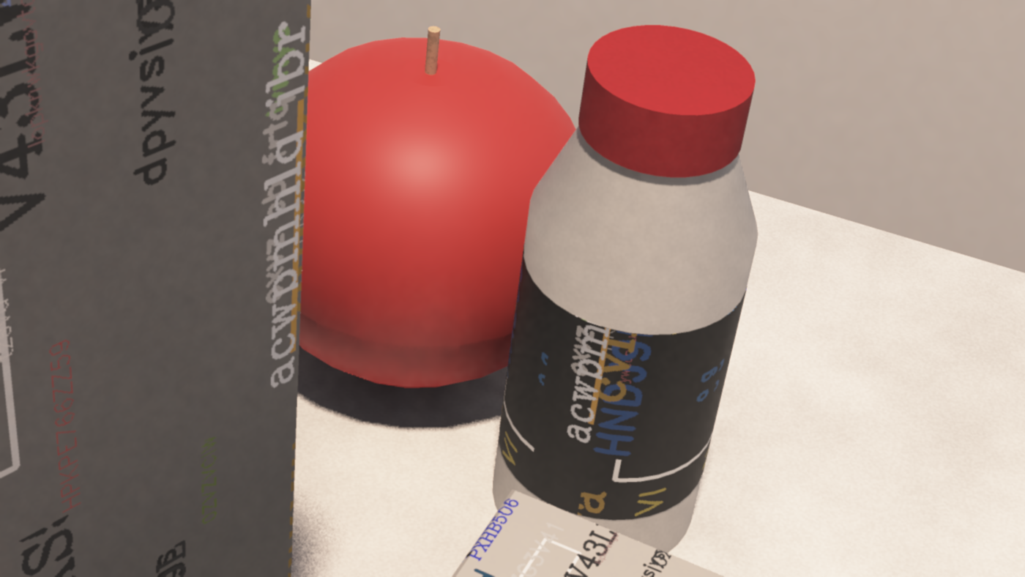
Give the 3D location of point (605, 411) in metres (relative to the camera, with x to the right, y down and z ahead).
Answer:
(0.018, 0.023, 0.333)

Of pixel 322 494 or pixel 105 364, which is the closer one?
pixel 105 364

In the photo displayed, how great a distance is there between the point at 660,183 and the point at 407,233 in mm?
63

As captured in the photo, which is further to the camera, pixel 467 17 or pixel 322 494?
pixel 467 17

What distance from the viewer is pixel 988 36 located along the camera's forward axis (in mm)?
711

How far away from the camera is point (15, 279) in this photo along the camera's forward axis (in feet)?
0.710

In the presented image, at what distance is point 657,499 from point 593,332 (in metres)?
0.046

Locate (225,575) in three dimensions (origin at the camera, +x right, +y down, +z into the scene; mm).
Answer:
(-46, 46, 283)

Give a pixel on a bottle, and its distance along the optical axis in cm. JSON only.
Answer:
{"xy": [632, 288], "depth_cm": 31.4}

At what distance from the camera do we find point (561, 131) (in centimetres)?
37.2

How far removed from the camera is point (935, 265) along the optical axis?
0.455 m

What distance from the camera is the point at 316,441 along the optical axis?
0.381m

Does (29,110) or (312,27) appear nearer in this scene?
(29,110)

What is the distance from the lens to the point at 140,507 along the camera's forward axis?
0.846 ft

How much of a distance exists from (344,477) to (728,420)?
3.52 inches

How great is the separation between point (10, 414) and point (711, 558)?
17.9cm

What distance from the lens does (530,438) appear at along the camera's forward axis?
347 millimetres

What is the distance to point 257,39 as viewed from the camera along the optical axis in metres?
0.226
